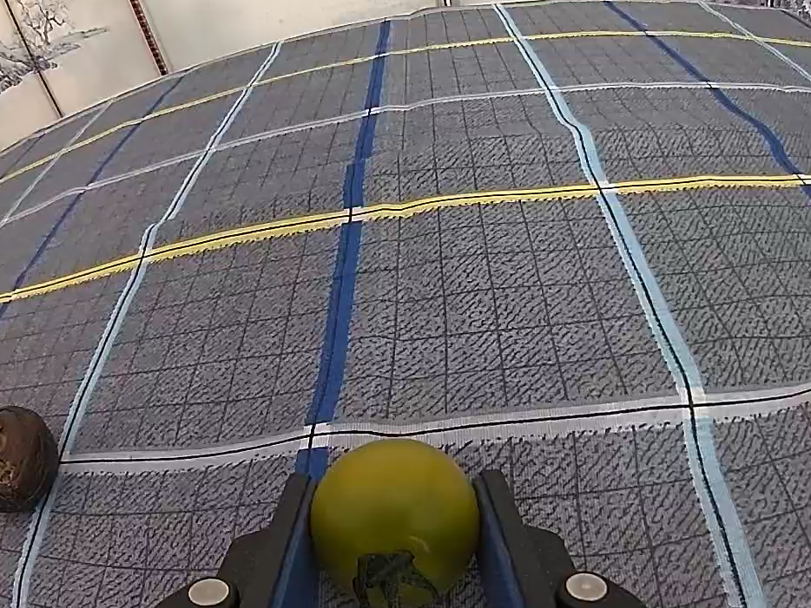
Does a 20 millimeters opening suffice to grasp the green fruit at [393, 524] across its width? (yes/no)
No.
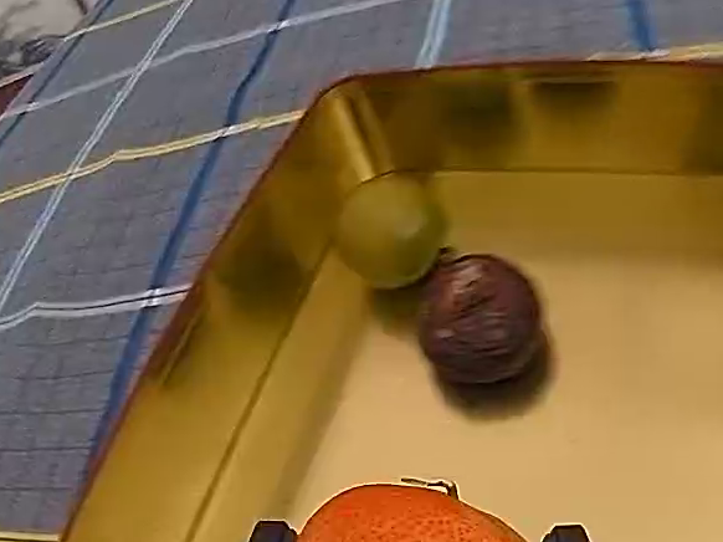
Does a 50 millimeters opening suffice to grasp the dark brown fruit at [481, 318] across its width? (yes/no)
Yes.
